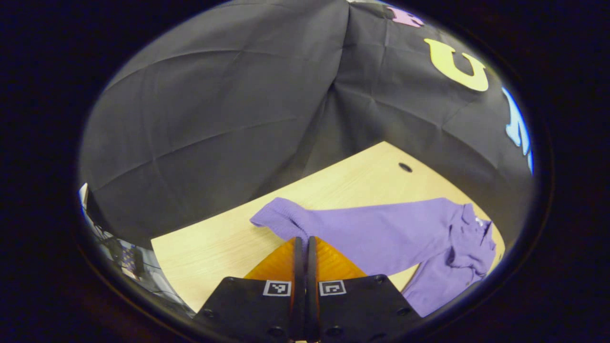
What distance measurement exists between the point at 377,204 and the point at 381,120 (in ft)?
1.790

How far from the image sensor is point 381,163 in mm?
428

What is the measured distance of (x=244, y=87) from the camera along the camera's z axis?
0.448m

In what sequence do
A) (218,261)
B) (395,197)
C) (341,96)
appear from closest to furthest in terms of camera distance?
(218,261), (395,197), (341,96)

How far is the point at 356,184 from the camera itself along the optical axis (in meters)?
0.320

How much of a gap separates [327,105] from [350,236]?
80.8 centimetres

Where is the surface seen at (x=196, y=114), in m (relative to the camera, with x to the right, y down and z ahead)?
(-0.388, -0.244, 0.400)

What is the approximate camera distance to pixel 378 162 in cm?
43.1

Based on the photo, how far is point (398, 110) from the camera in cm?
53.6

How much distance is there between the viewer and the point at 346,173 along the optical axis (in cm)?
35.4

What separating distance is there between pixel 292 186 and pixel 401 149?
596 mm

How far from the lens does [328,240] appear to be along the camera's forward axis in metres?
0.202

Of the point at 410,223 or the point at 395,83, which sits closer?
the point at 410,223

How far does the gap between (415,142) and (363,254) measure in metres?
0.616

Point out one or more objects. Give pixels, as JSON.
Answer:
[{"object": "sleeve", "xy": [286, 217]}]

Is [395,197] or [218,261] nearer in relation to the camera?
[218,261]

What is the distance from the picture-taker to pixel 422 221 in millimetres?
239

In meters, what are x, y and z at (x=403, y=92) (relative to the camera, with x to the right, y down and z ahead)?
(0.432, -0.409, 0.467)
